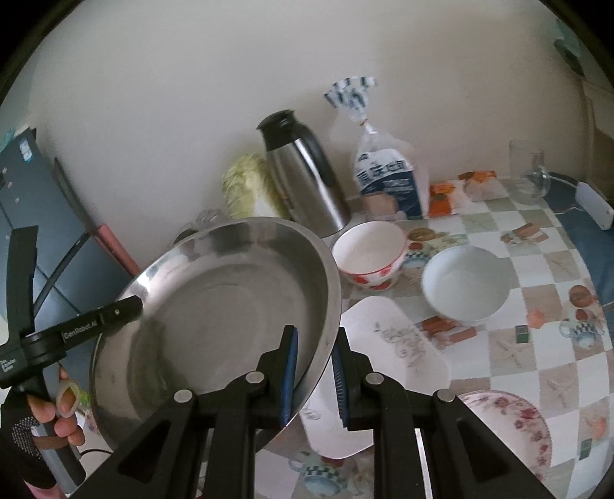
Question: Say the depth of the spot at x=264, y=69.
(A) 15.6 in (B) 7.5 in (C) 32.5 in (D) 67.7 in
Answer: (A) 15.6 in

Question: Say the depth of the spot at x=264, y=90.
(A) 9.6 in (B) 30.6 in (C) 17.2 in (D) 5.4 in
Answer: (C) 17.2 in

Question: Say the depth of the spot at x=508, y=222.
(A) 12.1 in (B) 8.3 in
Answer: (A) 12.1 in

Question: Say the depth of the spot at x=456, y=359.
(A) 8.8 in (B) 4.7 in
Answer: (A) 8.8 in

